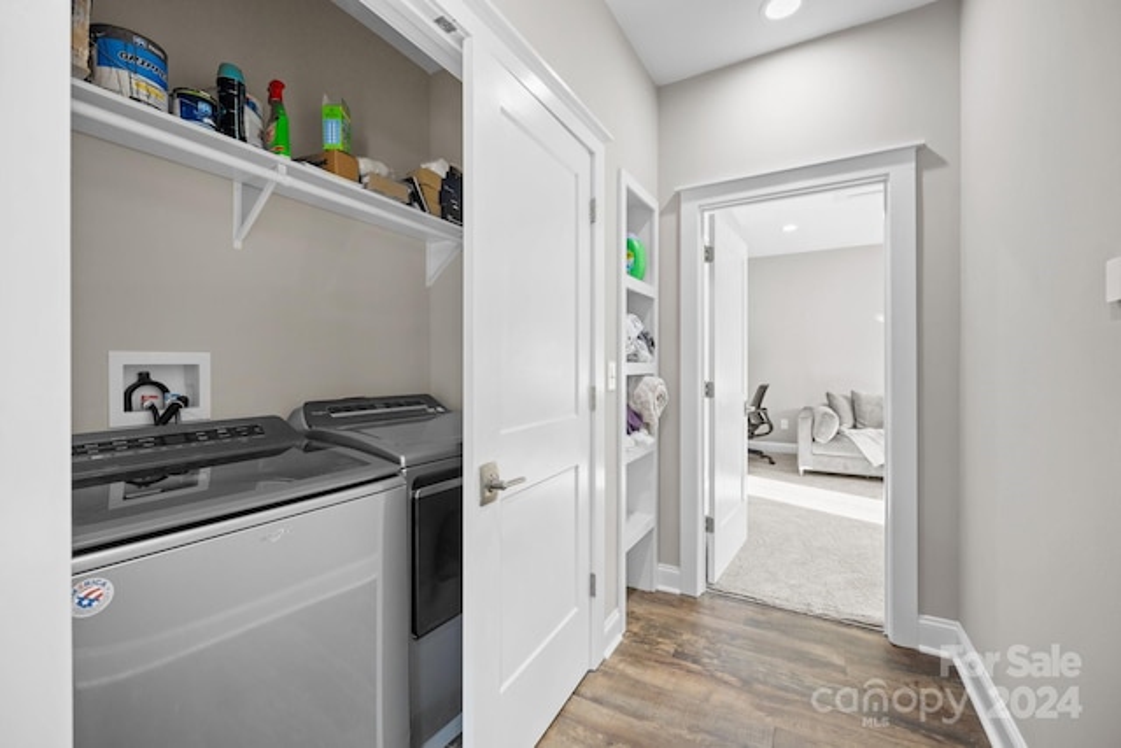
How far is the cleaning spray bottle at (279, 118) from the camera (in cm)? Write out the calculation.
Edges: (278, 79), (278, 154)
Physical span ≈ 22.5 cm
Span in pixels = 154 - 79 = 75 px
Focal length ≈ 490 px
Depth = focal length * physical span / span in pixels = 490 * 22.5 / 75 = 147.0 cm
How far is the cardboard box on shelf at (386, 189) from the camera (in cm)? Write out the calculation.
Edges: (363, 177), (410, 196)
Physical span ≈ 17.9 cm
Span in pixels = sqrt((410 - 363)^2 + (196 - 177)^2) = 51 px
Depth = focal length * physical span / span in pixels = 490 * 17.9 / 51 = 172.0 cm
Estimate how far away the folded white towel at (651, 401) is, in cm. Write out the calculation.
Edges: (653, 375), (654, 434)
Physical span ≈ 29.6 cm
Span in pixels = sqrt((654 - 653)^2 + (434 - 375)^2) = 59 px
Depth = focal length * physical span / span in pixels = 490 * 29.6 / 59 = 245.8 cm
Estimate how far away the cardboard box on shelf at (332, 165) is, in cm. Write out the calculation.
Edges: (297, 157), (360, 181)
Physical span ≈ 22.2 cm
Span in pixels = sqrt((360 - 297)^2 + (181 - 157)^2) = 67 px
Depth = focal length * physical span / span in pixels = 490 * 22.2 / 67 = 162.4 cm
